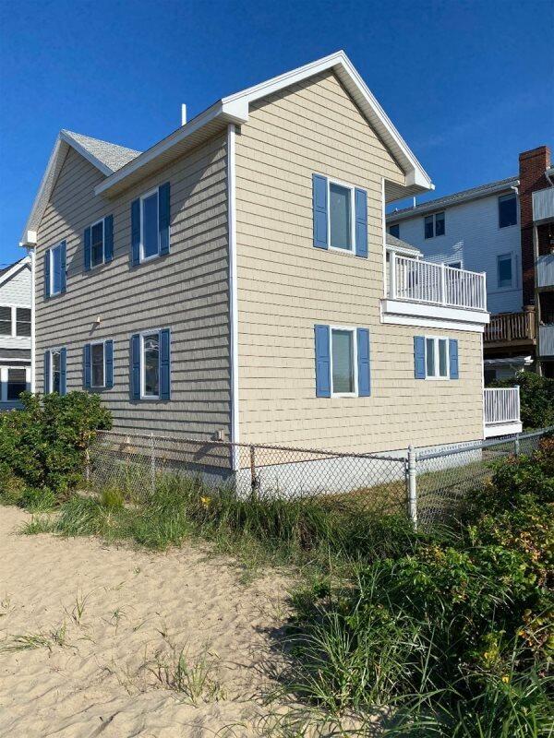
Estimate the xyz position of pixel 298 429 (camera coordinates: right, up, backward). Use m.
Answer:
(0.43, -1.21, -11.28)

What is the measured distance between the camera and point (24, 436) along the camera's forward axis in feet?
36.1

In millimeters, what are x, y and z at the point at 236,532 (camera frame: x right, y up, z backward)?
(-516, -2106, -7266)

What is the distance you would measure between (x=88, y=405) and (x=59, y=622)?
810 cm

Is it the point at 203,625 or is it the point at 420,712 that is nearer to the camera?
the point at 420,712

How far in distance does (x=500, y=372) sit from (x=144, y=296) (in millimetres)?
18380

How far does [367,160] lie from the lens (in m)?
13.3

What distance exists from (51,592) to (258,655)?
102 inches

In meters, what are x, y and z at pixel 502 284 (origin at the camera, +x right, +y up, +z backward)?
(10.58, 3.96, -26.48)

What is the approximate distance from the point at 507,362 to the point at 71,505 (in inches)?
810

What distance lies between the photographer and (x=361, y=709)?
337cm

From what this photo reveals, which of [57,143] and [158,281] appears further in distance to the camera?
[57,143]

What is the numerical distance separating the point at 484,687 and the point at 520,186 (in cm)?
2642

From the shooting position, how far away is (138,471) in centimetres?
980

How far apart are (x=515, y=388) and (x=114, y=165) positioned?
44.4ft

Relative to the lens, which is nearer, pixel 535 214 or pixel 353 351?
pixel 353 351

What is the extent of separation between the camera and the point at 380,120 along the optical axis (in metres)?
13.2

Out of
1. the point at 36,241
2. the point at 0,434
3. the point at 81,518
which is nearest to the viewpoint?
the point at 81,518

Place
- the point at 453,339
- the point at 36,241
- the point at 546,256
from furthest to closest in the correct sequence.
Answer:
1. the point at 546,256
2. the point at 36,241
3. the point at 453,339

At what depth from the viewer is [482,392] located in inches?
643

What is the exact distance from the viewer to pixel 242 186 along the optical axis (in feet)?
34.8

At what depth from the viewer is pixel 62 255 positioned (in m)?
16.6

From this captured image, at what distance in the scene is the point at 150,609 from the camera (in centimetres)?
521
